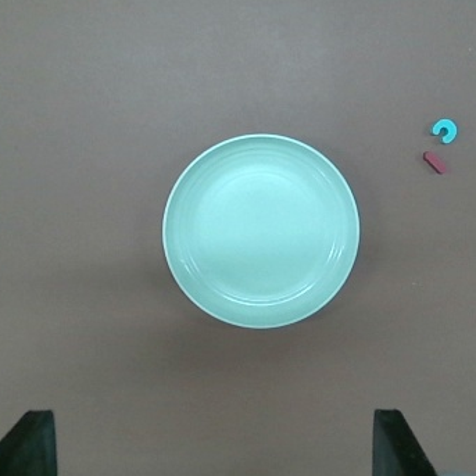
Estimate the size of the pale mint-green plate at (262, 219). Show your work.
Actual span ~ 19.6 cm
Opposite edges: (163, 231), (358, 231)
Apparent span = 358 - 163 = 195 px
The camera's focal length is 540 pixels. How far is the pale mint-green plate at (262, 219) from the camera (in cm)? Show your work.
Depth = focal length * actual span / apparent span = 540 * 19.6 / 195 = 54.3 cm
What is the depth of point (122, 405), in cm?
58.8
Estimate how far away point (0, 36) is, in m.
0.532
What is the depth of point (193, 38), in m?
0.536
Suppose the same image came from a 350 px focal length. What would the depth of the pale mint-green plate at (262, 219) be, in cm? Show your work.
Depth = focal length * actual span / apparent span = 350 * 19.6 / 195 = 35.2 cm
